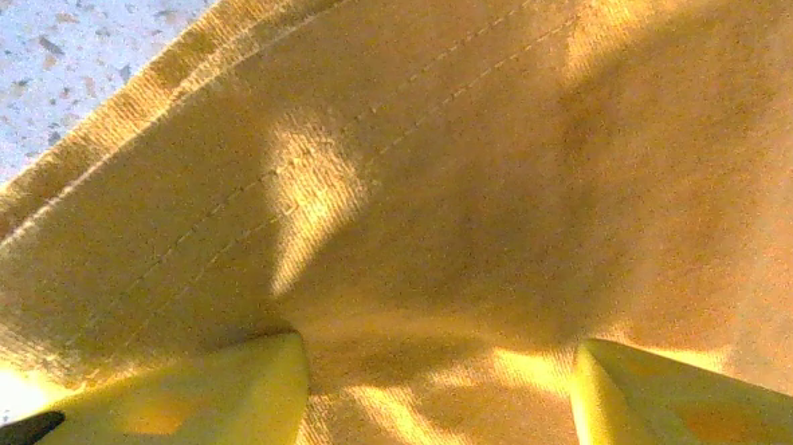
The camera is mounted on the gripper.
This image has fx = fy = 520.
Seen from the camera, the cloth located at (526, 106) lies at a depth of 4in.
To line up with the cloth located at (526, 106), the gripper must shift right.
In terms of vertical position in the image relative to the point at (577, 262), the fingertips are further down.
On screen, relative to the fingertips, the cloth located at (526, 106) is higher.
